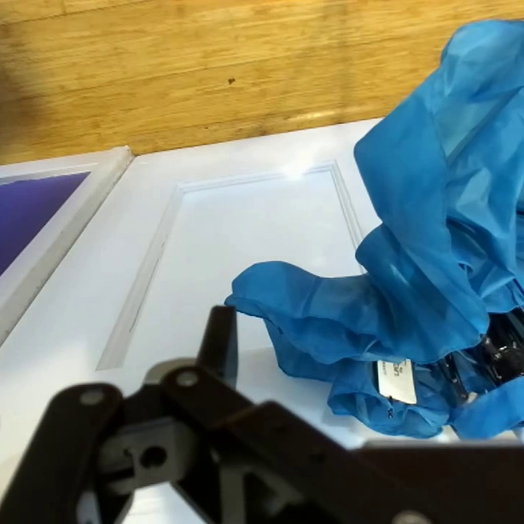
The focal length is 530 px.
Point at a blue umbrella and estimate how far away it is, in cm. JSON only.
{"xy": [487, 190], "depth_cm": 32.9}
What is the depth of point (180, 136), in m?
1.213
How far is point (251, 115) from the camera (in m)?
1.196
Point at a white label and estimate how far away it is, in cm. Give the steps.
Pixel: (397, 382)
Edges: (395, 363), (397, 400)
Size in the image = √((397 - 395)² + (400 - 363)²) = 37 px
Actual size ≈ 2.8 cm
Depth = focal length · actual size / size in the image = 530 · 2.8 / 37 = 40.1 cm
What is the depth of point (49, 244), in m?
0.759
